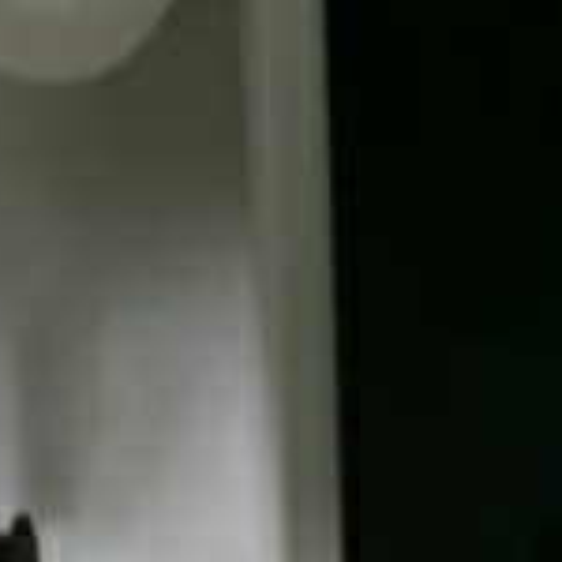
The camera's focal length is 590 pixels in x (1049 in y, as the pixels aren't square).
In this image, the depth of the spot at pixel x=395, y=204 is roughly 8.5 cm.
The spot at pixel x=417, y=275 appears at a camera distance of 8.8 cm.
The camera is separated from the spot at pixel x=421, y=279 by 8.8 cm.
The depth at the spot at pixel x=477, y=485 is 9.6 cm.
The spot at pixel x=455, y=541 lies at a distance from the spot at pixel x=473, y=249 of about 2.7 cm.
